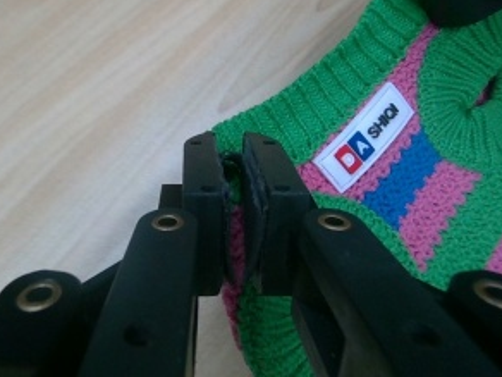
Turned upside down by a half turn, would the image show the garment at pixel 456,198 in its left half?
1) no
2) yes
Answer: 2)
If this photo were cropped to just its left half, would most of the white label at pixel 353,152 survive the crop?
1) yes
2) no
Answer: 2)
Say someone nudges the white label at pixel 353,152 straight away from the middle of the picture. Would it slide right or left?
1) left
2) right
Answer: 2)
